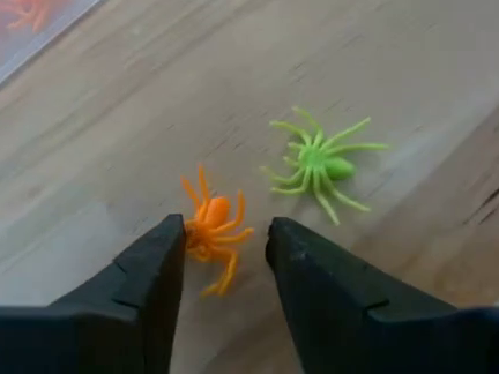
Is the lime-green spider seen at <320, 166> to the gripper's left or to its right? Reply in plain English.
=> Looks like right.
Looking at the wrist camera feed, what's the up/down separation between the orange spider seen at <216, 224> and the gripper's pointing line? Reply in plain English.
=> Move 3 mm up.
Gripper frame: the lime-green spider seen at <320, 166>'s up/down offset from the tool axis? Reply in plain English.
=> Offset is 20 mm up.
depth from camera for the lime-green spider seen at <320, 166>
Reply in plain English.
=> About 106 mm from the camera.
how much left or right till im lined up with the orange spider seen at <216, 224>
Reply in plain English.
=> Around 6 mm to the left.
